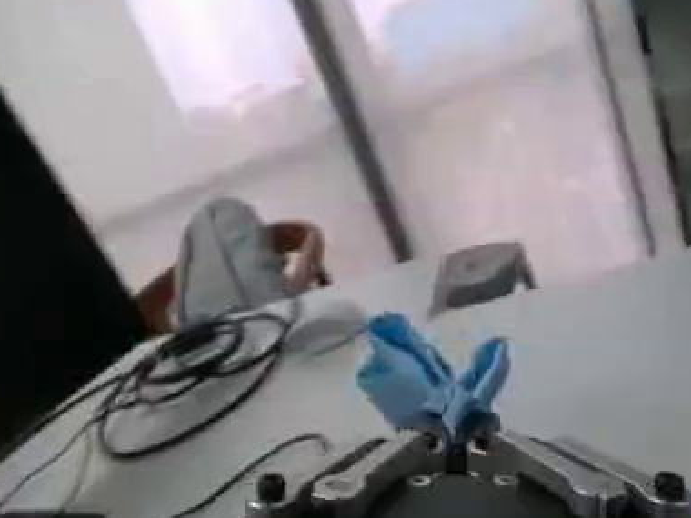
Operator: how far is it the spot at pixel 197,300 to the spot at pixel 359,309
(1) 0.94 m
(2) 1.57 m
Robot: (1)
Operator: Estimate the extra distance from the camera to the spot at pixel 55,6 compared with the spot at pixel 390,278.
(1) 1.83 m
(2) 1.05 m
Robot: (2)
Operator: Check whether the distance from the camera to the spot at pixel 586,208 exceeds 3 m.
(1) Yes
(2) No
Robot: (2)
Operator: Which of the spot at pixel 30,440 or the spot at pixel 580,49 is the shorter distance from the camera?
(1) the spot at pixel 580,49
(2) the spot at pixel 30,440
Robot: (2)
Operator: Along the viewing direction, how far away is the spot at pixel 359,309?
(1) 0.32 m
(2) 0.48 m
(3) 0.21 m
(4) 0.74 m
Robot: (4)
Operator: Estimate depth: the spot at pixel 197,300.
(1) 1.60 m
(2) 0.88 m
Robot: (1)
